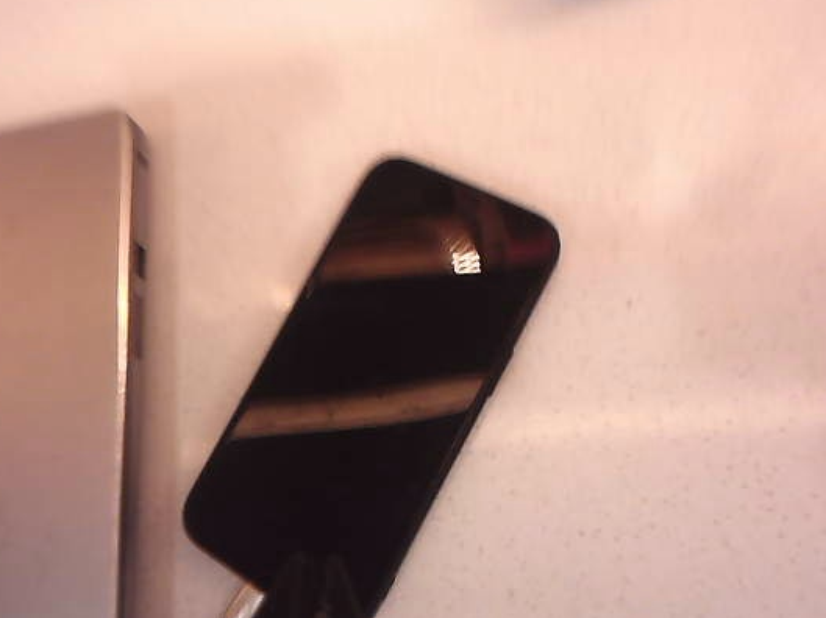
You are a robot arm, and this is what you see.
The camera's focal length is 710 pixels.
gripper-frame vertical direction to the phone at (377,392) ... down
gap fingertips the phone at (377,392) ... 159 millimeters
